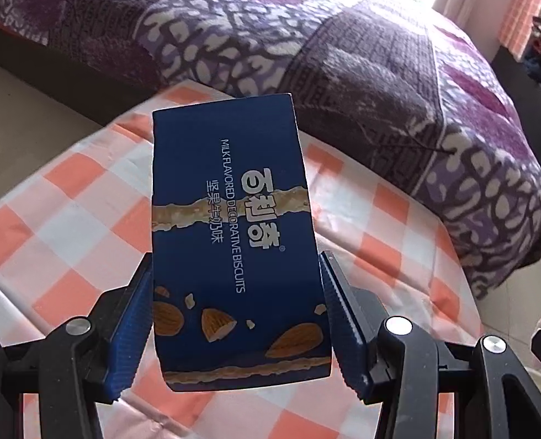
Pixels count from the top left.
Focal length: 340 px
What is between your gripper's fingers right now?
A dark blue biscuit box
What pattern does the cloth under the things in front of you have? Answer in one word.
Checkered
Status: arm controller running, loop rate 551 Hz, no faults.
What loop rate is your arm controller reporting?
551 Hz
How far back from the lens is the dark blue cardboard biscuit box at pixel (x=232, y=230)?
4.2 inches
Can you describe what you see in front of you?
A dark blue box of milk flavored biscuits, with pictures of almonds on it, is between the black fingers of my gripper. Below it is an orange and white checkered cloth. Behind that is purple fabric with a pale floral and leafy pattern.
